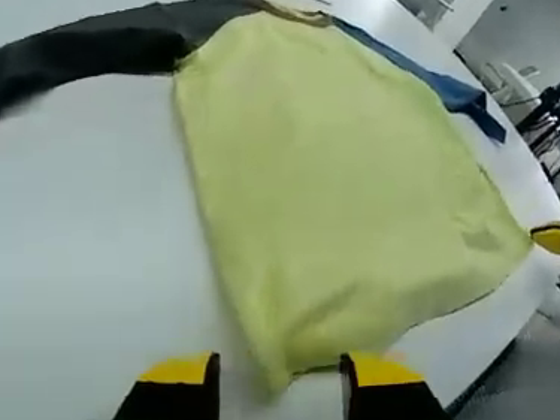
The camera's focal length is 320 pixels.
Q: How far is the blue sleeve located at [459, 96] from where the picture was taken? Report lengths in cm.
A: 44.3
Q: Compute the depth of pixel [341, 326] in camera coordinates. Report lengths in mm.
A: 167
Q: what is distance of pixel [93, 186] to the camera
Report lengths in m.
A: 0.158
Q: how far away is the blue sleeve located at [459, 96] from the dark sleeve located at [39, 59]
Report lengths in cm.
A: 56.1
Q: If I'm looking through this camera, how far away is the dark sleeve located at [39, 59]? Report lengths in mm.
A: 169
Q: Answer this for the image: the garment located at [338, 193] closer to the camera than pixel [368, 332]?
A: no
